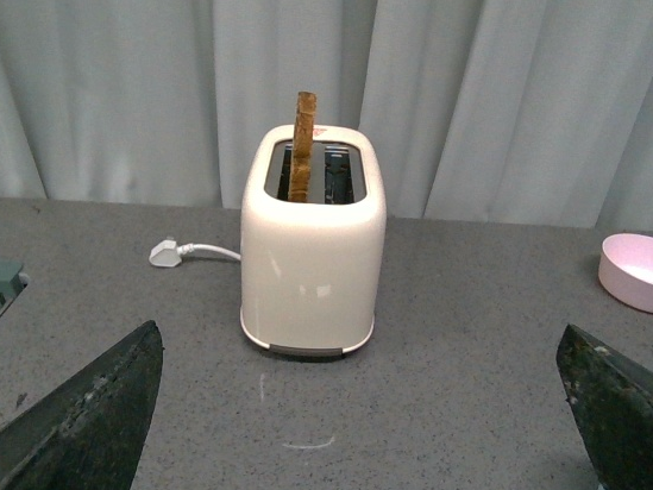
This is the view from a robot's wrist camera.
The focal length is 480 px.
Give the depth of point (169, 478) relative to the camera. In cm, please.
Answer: approximately 34.9 cm
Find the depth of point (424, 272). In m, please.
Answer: approximately 0.603 m
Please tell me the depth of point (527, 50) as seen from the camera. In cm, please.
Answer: approximately 58.1 cm
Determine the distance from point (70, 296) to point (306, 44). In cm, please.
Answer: approximately 40.4 cm
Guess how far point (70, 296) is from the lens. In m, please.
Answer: approximately 0.519 m
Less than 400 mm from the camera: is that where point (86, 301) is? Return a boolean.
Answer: false
